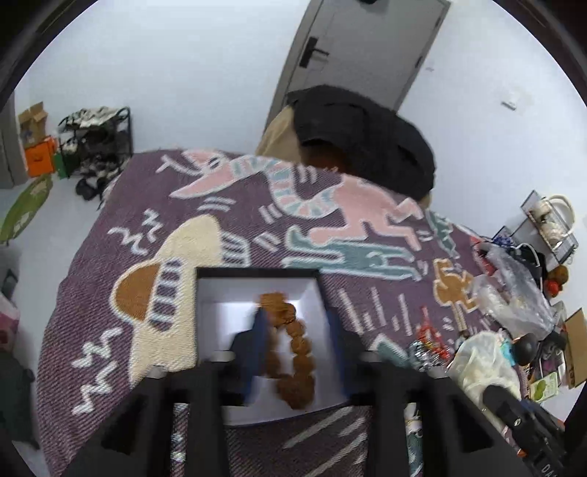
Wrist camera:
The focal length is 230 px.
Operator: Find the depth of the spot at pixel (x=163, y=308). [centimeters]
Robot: 18.2 cm
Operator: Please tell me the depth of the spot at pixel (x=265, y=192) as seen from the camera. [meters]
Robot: 0.335 m
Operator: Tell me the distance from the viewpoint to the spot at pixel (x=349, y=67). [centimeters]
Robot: 107.2 cm
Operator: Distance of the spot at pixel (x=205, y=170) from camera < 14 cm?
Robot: Nope
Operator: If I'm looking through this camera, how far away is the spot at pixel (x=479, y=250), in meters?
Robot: 0.488 m
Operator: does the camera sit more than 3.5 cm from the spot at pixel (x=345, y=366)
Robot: Yep
